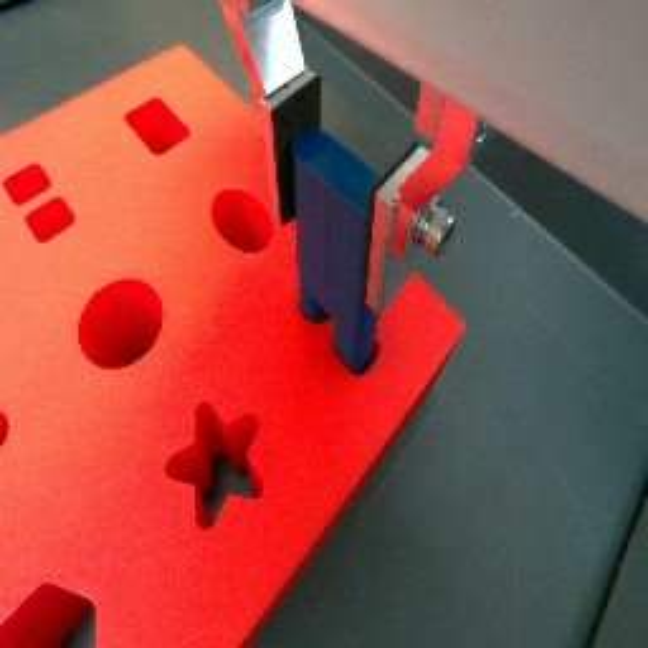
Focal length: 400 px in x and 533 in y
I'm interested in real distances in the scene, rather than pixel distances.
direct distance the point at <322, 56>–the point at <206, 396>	29 cm
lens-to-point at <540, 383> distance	24 cm
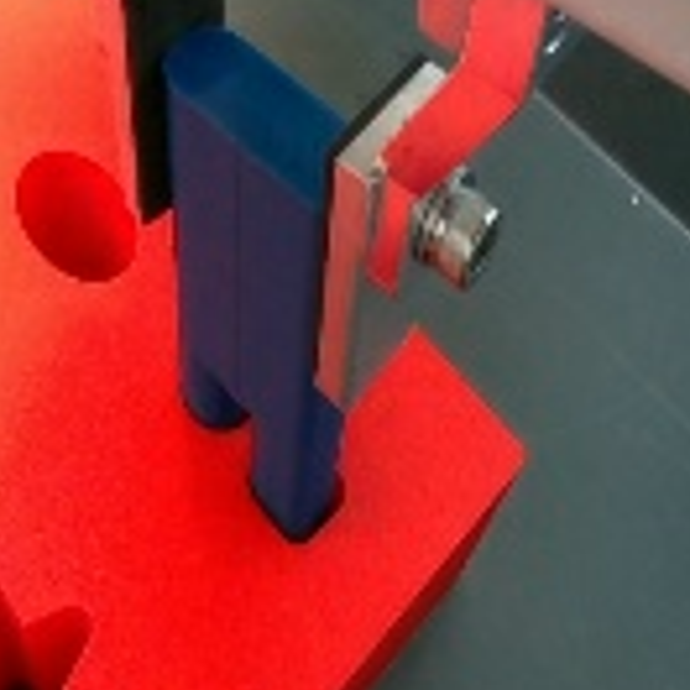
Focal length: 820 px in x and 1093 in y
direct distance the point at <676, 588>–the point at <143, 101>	19 cm
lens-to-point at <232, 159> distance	13 cm
